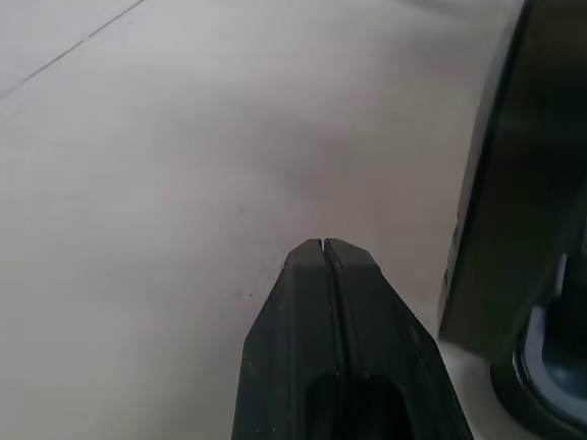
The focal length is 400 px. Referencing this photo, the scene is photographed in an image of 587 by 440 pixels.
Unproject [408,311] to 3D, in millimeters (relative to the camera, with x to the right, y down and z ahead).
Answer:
(19, 15, 68)

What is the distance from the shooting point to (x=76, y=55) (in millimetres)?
181

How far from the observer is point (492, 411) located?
0.10m

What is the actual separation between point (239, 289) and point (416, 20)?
6.65 inches

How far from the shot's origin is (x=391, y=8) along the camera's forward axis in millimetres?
210

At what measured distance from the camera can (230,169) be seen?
0.477ft

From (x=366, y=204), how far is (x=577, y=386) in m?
0.08

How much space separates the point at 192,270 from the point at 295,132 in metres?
0.07

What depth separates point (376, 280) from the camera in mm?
72

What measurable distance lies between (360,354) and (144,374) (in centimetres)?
6.8

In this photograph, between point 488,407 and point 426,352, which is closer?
point 426,352

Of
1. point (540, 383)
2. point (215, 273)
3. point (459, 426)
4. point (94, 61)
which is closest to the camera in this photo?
point (459, 426)

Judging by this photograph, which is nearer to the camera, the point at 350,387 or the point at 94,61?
the point at 350,387

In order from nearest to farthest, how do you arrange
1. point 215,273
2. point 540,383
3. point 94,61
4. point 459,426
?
1. point 459,426
2. point 540,383
3. point 215,273
4. point 94,61

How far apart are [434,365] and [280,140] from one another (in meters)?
0.11

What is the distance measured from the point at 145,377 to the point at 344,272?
6.3 centimetres

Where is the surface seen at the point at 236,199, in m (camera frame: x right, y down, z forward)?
(-0.019, -0.007, 0.138)

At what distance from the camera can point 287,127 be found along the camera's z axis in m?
0.16

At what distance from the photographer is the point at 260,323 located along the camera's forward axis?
0.225 ft

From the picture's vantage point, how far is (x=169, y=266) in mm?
122

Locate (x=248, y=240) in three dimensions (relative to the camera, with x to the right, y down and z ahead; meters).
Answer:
(-0.015, 0.007, 0.129)

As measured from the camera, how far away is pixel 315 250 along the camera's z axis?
0.08 meters

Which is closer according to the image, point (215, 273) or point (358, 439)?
point (358, 439)
